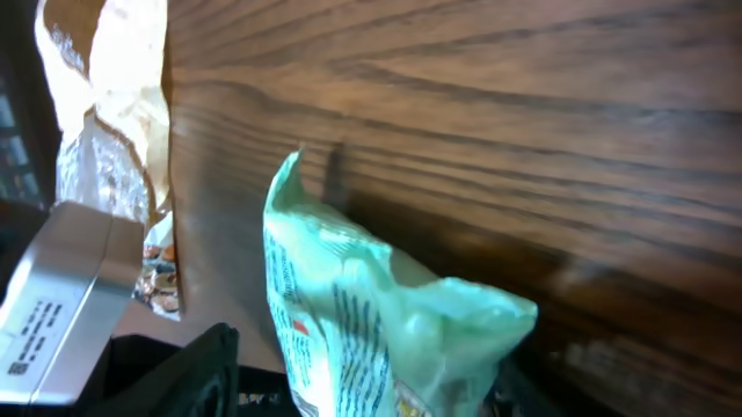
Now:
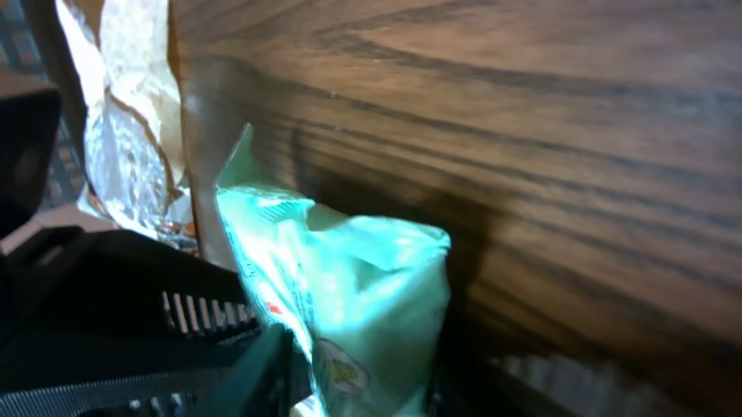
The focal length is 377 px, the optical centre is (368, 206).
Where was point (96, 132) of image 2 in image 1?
[71, 156]
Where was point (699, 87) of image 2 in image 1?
[657, 104]
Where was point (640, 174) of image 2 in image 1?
[618, 170]
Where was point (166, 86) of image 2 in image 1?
[156, 110]
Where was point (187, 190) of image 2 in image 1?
[169, 213]
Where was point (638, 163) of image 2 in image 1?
[616, 162]
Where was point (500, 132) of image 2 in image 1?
[503, 143]
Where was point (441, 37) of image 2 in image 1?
[451, 66]
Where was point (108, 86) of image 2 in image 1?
[91, 109]
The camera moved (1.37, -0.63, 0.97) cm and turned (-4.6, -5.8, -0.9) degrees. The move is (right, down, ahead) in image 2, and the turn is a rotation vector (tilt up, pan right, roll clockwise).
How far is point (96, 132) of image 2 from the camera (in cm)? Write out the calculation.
Same point in image 1: (71, 156)
Lens distortion: small
Without the rotation = (71, 156) rotated by (4.6, 5.8, 0.9) degrees = (126, 125)
Shift in x = 126 - 96 = 30 px
Pixels from centre = 126 - 368 = -242 px
Depth = (focal length * move right - pixels from centre * move ahead) / shift = (377 * 1.37 - (-242) * 0.97) / 30 = (516.49 - (-234.74)) / 30 = 751.23 / 30 = 25.0 cm
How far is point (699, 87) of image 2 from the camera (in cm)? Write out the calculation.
Same point in image 1: (657, 104)
Lens distortion: small
Without the rotation = (657, 104) rotated by (4.6, 5.8, 0.9) degrees = (734, 65)
Shift in x = 734 - 699 = 35 px
Pixels from centre = 734 - 368 = 366 px
Depth = (focal length * move right - pixels from centre * move ahead) / shift = (377 * 1.37 - 366 * 0.97) / 35 = (516.49 - 355.02) / 35 = 161.47 / 35 = 4.6 cm
